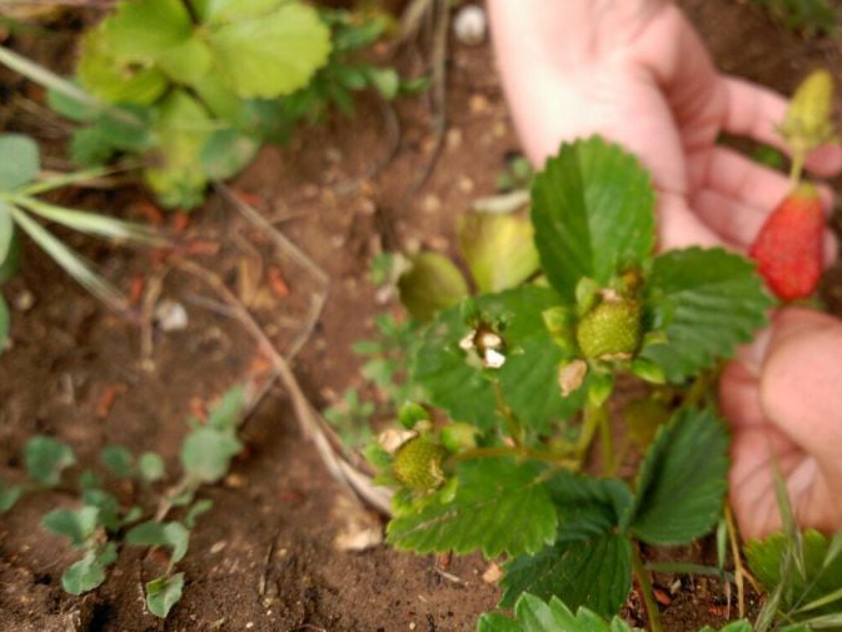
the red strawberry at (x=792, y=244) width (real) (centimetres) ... 2.1
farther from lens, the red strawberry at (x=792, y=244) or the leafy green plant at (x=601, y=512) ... red strawberry
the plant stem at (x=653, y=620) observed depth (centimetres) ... 32.4
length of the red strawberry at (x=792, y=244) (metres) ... 0.036
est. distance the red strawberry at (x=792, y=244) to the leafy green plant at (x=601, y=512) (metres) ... 0.110
